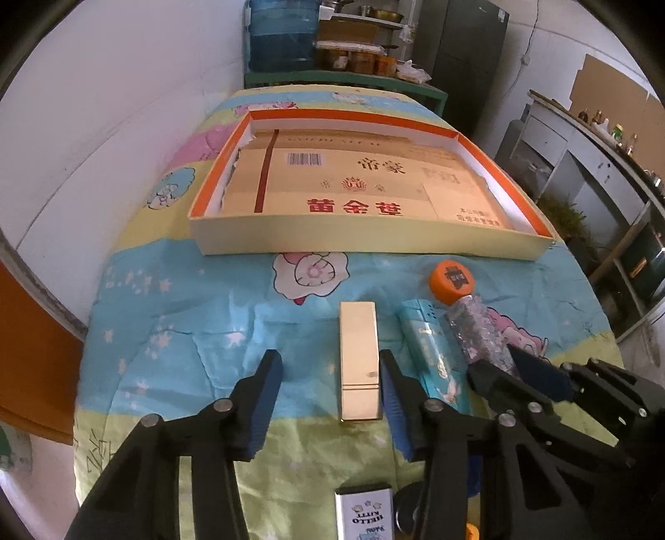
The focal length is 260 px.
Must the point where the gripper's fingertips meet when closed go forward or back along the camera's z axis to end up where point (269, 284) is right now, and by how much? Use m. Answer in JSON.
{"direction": "forward", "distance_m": 0.019}

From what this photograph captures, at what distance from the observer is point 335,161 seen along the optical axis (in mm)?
228

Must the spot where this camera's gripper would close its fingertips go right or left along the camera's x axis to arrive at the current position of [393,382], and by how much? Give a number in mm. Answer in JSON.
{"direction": "right", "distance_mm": 25}

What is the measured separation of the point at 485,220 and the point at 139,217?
328 millimetres

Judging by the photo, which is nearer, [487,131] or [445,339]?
[445,339]

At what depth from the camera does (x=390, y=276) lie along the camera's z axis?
0.524ft

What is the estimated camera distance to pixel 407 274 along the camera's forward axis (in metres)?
0.162

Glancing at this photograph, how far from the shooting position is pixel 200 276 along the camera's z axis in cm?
14.7

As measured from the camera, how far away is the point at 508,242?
16.8 cm

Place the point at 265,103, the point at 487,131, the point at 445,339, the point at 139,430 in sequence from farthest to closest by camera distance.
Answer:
1. the point at 487,131
2. the point at 265,103
3. the point at 445,339
4. the point at 139,430

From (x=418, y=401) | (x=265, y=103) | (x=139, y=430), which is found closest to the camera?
(x=139, y=430)

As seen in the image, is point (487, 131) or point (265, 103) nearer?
point (265, 103)

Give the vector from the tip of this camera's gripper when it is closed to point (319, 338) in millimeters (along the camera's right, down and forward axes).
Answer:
(-5, -9, 2)

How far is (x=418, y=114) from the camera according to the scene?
429mm

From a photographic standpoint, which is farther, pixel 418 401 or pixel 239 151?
pixel 239 151

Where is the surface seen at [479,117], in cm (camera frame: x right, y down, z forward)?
(132.2, -151.3, 155.9)

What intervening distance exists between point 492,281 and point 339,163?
0.175 m

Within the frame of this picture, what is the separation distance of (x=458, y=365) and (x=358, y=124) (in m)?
0.311

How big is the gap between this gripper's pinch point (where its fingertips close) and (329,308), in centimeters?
2.8

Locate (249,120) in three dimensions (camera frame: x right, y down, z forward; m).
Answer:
(-0.101, -0.218, 0.263)

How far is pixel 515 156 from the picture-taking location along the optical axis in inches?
41.09

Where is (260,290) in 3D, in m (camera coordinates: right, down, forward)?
(-0.040, 0.000, 0.146)

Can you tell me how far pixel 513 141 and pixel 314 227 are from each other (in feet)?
5.733

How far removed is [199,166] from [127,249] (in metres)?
0.126

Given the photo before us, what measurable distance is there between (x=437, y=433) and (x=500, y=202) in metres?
0.280

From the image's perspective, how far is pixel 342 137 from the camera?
0.278 m

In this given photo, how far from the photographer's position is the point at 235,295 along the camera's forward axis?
14.2 centimetres
